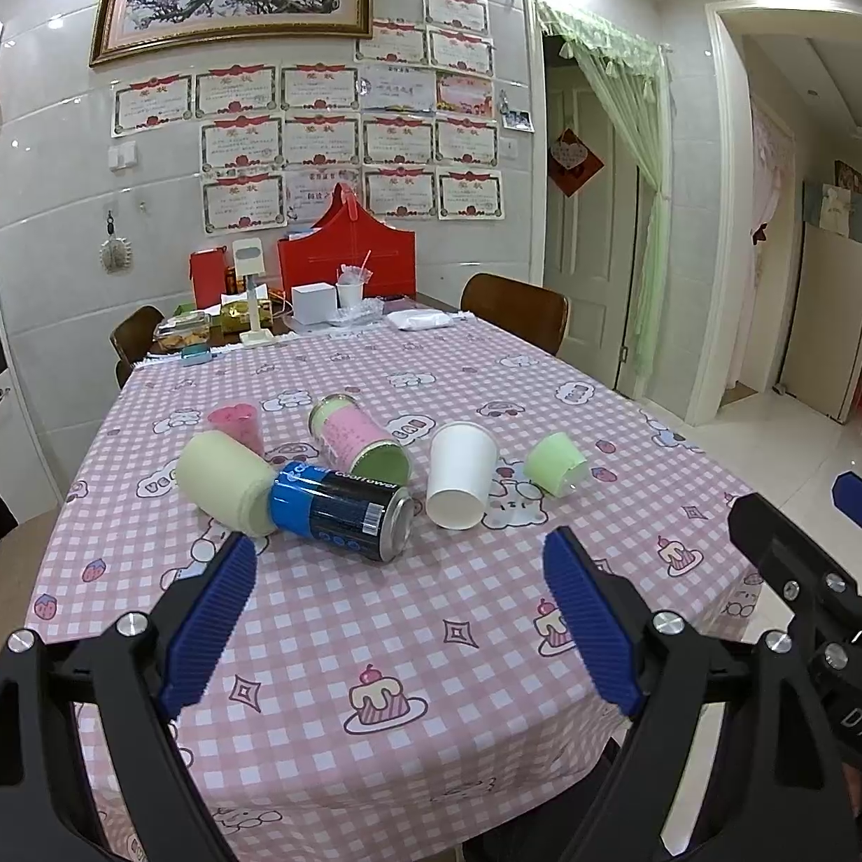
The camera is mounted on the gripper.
### To shrink the gap between the white cup seen at (465, 453) and the small pink cup seen at (240, 418), which way in the picture should the white cup seen at (465, 453) be slid, left or right?
Left

### Which is nearer the left edge of the frame, the small pink cup seen at (240, 418) or the white cup seen at (465, 453)?
The small pink cup

